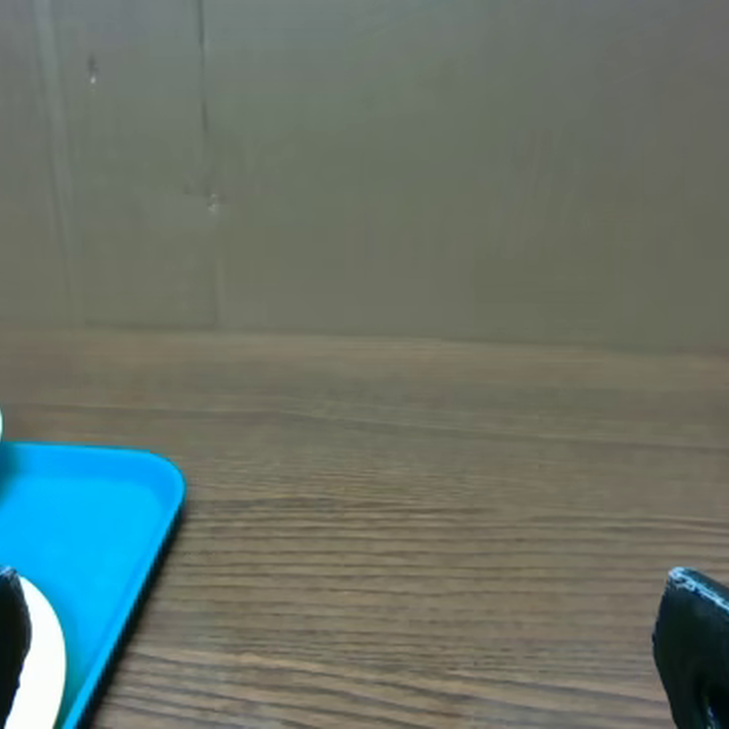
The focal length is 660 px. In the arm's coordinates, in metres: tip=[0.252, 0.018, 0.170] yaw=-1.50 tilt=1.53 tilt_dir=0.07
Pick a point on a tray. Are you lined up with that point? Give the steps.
Tray: at (102, 529)
Spot straight below the gripper: below the image
Offset right in the image ~ -0.134 m
Offset up in the image ~ 0.220 m
Image right, in the arm's axes = (cos(yaw), sin(yaw)) = (cos(-1.50), sin(-1.50)) = (0.071, -0.997)
Image up, in the arm's axes = (-sin(yaw), cos(yaw)) = (0.997, 0.071)
Move = offset right * image right + offset up * image up = -0.134 * (0.071, -0.997) + 0.220 * (0.997, 0.071) = (0.210, 0.149) m
Goal = tip + move = (0.252, 0.018) + (0.210, 0.149) = (0.462, 0.167) m
Distance to move = sqrt(0.210**2 + 0.149**2) = 0.257 m
Lined up (within 0.02 m)? 0.257 >= 0.02, so no
